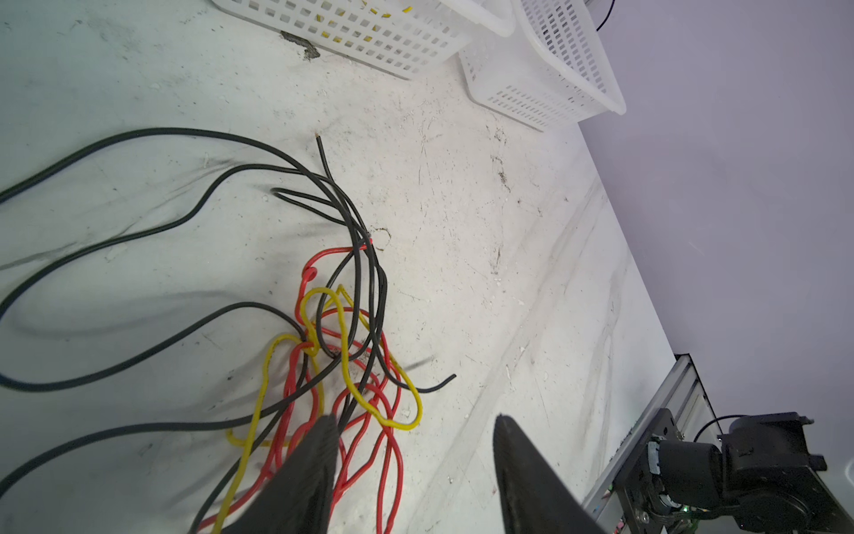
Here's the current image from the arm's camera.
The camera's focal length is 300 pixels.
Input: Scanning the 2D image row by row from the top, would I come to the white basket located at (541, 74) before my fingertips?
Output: yes
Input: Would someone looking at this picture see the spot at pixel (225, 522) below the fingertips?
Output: yes
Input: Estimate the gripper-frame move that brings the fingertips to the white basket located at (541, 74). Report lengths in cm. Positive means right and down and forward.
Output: [+13.9, -11.2, +31.9]
